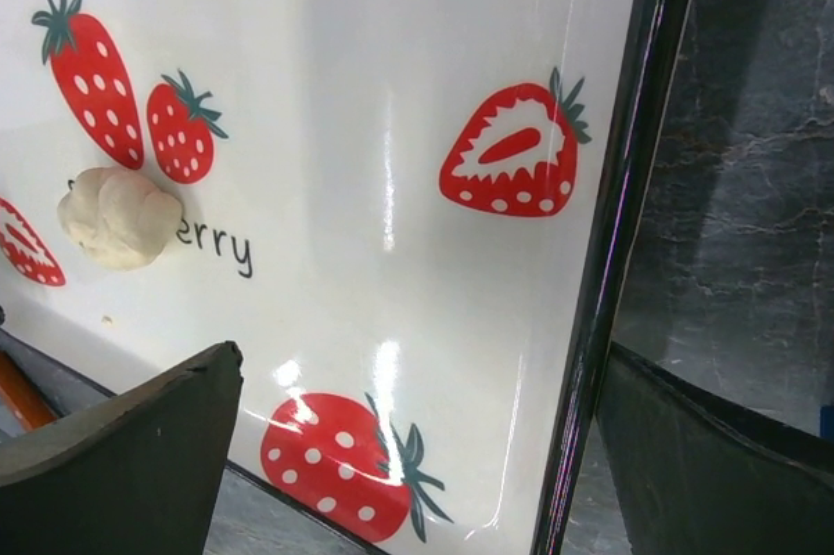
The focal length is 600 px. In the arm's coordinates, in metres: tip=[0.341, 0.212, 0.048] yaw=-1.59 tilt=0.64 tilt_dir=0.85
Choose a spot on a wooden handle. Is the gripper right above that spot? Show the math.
Wooden handle: pixel (13, 386)
Where the gripper would land: (465, 304)
Offset right in the picture ≈ -0.330 m
Offset up in the picture ≈ -0.157 m
Picture right, in the arm's axes = (cos(yaw), sin(yaw)) = (cos(-1.59), sin(-1.59)) = (-0.019, -1.000)
Picture up, in the arm's axes = (-sin(yaw), cos(yaw)) = (1.000, -0.019)
Move = offset right · picture right + offset up · picture up = -0.330 · (-0.019, -1.000) + (-0.157) · (1.000, -0.019) = (-0.151, 0.333) m
New position = tip + move = (0.341, 0.212) + (-0.151, 0.333) = (0.190, 0.545) m
Length of the move = √((-0.151)² + 0.333²) = 0.366 m
Lined up (within 0.02 m)? 0.366 ≥ 0.02, so no
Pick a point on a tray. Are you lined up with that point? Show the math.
Tray: pixel (359, 97)
Where the gripper would land: (465, 304)
Offset right in the picture ≈ -0.033 m
Offset up in the picture ≈ 0.055 m
Picture right, in the arm's axes = (cos(yaw), sin(yaw)) = (cos(-1.59), sin(-1.59)) = (-0.019, -1.000)
Picture up, in the arm's axes = (-sin(yaw), cos(yaw)) = (1.000, -0.019)
Move = offset right · picture right + offset up · picture up = -0.033 · (-0.019, -1.000) + 0.055 · (1.000, -0.019) = (0.056, 0.032) m
New position = tip + move = (0.341, 0.212) + (0.056, 0.032) = (0.397, 0.244) m
Length of the move = √(0.056² + 0.032²) = 0.064 m
Lined up (within 0.02 m)? 0.064 ≥ 0.02, so no
